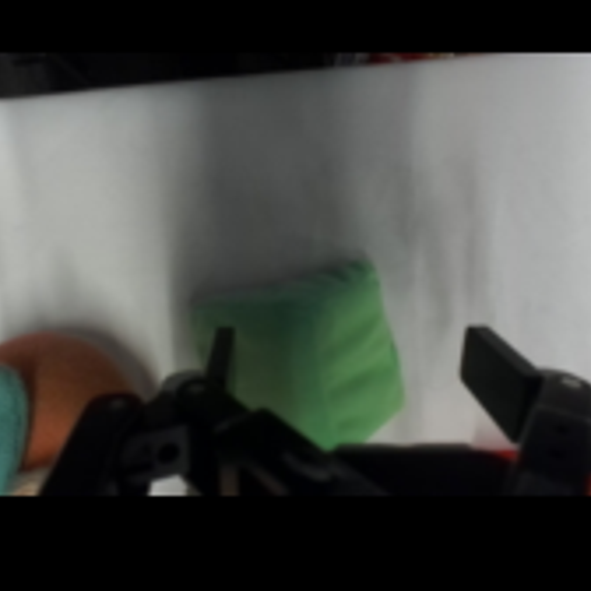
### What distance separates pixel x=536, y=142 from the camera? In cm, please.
Around 22cm.

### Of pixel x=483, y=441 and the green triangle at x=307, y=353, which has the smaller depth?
The green triangle at x=307, y=353 is in front.

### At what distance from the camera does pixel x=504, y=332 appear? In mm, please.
I'd estimate 238mm.

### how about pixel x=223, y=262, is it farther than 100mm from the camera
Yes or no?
yes

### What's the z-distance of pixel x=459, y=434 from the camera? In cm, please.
Maybe 25cm.

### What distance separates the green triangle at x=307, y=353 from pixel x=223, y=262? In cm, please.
~7cm

